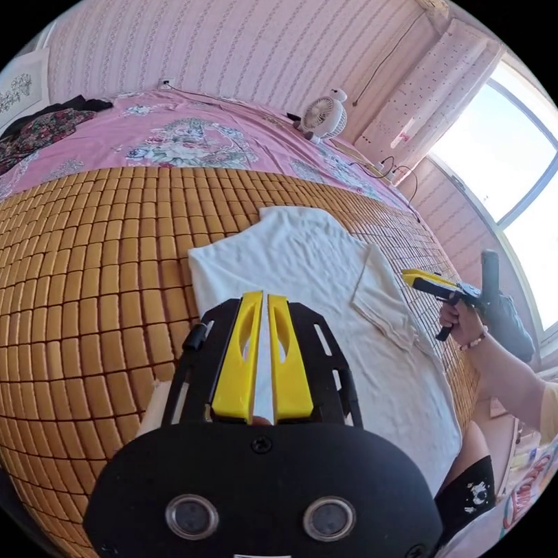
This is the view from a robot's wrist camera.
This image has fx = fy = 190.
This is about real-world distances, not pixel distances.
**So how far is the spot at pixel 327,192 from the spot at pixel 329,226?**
0.196m.

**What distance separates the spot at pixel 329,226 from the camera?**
0.380m.

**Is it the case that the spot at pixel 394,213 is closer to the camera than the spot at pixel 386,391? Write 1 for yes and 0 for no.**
0

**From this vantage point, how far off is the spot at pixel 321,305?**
0.274m.

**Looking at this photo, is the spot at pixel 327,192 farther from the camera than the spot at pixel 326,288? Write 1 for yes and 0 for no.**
1

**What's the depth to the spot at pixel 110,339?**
0.136m.

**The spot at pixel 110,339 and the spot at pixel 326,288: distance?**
0.289m.

